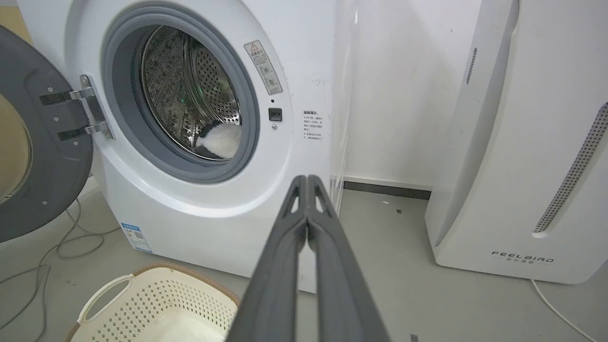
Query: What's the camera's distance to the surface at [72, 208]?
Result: 38.2 inches
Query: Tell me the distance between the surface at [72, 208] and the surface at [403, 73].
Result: 55.7 inches
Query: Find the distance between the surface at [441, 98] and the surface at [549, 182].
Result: 15.6 inches
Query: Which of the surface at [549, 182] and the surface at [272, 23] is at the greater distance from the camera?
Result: The surface at [549, 182]
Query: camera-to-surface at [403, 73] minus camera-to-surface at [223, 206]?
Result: 8.3 inches
